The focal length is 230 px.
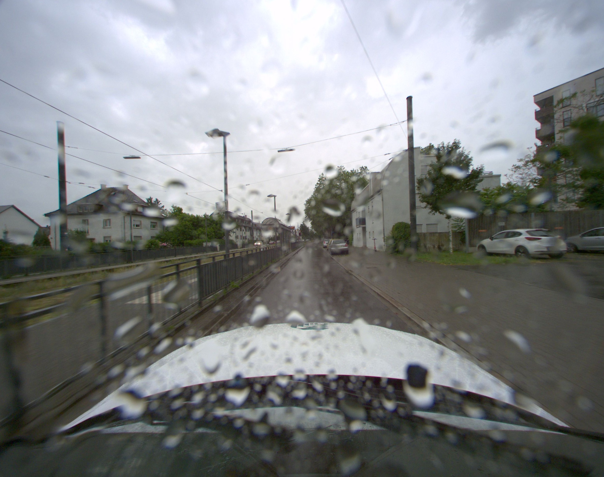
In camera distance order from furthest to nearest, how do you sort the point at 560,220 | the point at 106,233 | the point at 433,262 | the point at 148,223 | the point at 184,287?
the point at 148,223, the point at 106,233, the point at 560,220, the point at 433,262, the point at 184,287

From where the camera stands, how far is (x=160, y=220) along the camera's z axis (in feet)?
155

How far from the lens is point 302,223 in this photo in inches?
2896

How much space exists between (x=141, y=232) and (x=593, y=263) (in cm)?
5299

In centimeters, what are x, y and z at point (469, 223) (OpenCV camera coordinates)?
(1065, -91, 1474)

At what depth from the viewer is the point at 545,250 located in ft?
33.8

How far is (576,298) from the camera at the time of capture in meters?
4.79

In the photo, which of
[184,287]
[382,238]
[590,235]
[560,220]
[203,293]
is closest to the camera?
[184,287]

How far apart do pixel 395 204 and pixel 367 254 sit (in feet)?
19.1

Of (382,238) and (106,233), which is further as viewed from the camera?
(106,233)

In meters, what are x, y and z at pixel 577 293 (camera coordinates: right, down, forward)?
(6.13, 1.25, 5.10)

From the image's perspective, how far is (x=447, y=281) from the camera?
7.15 meters

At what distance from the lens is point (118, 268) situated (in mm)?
12709

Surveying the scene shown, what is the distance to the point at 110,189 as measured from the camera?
42831 mm

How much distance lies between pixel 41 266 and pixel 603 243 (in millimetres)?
28888

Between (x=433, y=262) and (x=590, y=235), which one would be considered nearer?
(x=433, y=262)

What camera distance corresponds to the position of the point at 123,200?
4008 centimetres

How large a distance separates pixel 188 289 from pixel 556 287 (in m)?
8.47

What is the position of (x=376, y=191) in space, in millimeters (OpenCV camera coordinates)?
(6986, -4491, 22350)

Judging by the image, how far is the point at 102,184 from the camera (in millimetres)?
42513

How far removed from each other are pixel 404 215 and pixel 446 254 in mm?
7962

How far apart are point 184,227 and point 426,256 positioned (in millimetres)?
41743

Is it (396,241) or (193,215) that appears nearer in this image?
(396,241)
